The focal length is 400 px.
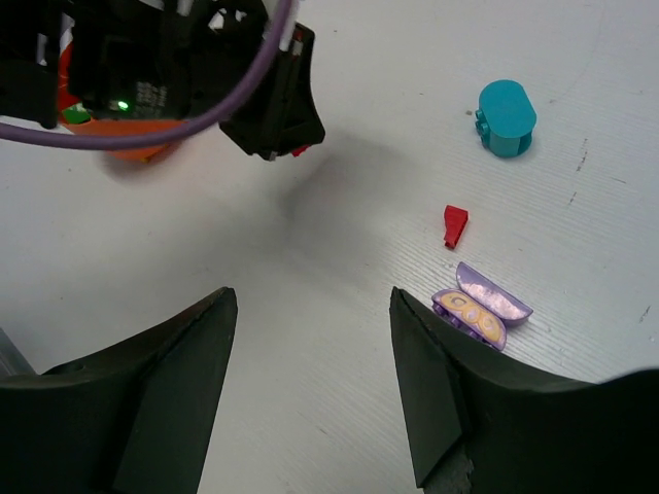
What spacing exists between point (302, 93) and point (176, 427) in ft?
0.93

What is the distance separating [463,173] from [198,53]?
0.818 feet

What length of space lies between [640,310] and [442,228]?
0.16 m

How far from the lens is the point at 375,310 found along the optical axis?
0.36 m

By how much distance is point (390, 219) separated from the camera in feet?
1.25

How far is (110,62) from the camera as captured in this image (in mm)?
209

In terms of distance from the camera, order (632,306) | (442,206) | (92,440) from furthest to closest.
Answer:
(442,206) > (632,306) > (92,440)

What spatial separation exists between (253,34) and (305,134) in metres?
0.10

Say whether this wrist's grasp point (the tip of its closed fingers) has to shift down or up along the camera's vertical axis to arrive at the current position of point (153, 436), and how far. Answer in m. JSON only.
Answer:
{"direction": "down", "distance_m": 0.021}

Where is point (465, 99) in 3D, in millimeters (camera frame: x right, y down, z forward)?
(136, -154, 401)

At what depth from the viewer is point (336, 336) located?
36.2 cm

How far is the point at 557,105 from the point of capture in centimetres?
36.8

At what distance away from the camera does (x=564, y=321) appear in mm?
309

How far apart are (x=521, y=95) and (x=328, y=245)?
0.22m

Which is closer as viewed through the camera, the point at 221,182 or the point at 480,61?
the point at 480,61

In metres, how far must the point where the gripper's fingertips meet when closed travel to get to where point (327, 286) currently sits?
0.23

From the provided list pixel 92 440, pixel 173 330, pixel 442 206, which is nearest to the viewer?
pixel 92 440

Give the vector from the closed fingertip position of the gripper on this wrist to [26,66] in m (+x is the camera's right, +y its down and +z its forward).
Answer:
(-0.139, -0.106, 0.041)

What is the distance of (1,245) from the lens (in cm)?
55.5

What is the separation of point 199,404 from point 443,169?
0.33m

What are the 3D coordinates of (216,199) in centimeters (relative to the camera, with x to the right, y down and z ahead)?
(-12.8, -6.1, 45.9)

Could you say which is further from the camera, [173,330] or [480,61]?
[480,61]

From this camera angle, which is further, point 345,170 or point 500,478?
point 345,170

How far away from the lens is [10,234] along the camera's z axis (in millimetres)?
557

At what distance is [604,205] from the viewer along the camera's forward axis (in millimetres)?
327

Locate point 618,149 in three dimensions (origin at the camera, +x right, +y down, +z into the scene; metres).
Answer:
(0.245, -0.088, 0.338)

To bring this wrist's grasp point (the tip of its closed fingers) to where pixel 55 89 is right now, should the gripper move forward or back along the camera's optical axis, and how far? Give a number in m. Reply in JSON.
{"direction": "forward", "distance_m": 0.054}
